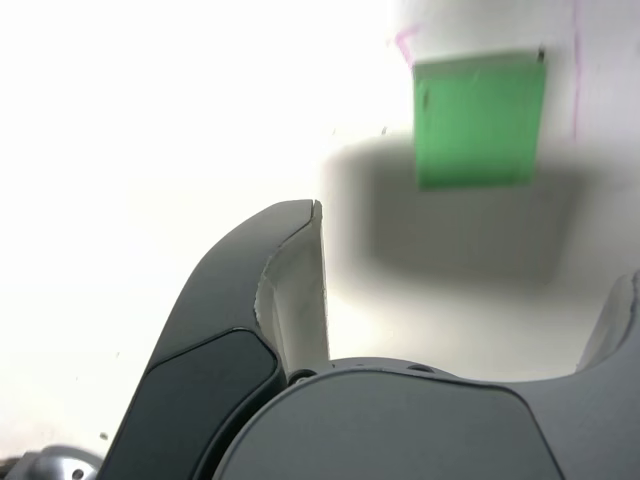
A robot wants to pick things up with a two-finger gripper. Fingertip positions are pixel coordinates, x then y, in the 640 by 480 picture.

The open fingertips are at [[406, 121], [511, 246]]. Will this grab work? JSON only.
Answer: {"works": false, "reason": "finger_hits_object"}

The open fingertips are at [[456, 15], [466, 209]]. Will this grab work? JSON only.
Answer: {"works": true}

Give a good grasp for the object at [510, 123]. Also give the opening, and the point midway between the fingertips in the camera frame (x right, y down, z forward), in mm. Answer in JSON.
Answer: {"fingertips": [[387, 134], [559, 113]], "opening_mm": 68, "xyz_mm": [64, -49, 163]}

